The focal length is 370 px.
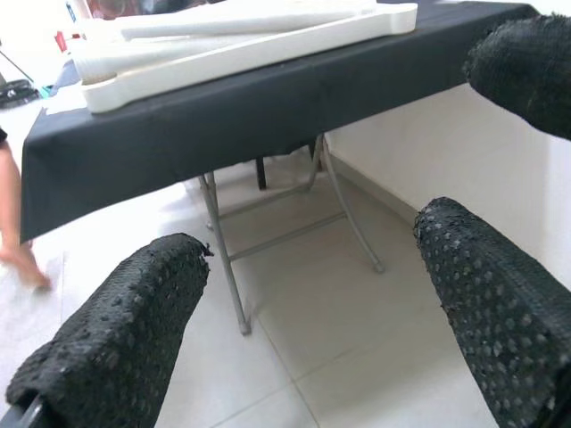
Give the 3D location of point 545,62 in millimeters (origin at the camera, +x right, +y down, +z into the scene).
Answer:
(68, -40, 96)

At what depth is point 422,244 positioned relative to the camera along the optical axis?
9.9 cm

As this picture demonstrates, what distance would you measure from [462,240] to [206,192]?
964 millimetres

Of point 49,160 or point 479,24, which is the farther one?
point 479,24

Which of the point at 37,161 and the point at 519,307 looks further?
the point at 37,161

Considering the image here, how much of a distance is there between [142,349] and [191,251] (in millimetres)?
31

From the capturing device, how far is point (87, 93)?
1.439 feet

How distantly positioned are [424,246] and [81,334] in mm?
80

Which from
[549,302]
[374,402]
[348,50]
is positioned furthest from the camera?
[374,402]

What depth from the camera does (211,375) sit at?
0.90 m

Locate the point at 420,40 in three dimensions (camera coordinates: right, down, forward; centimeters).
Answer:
(19.5, -25.7, 53.9)

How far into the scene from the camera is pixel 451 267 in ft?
0.27

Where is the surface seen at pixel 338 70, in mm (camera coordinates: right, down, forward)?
(68, -198, 506)

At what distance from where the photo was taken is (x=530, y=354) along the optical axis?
0.06 metres

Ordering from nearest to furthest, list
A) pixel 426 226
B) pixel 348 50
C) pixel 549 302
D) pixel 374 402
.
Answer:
pixel 549 302
pixel 426 226
pixel 348 50
pixel 374 402

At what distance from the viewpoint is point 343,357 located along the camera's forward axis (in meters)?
0.89

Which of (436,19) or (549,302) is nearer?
(549,302)

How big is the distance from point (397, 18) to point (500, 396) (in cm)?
60.1

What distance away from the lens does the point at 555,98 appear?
95mm

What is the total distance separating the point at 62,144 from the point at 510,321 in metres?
0.47

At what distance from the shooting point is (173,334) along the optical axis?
0.08m

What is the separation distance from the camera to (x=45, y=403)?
0.174 feet

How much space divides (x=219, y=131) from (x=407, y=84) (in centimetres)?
29.5
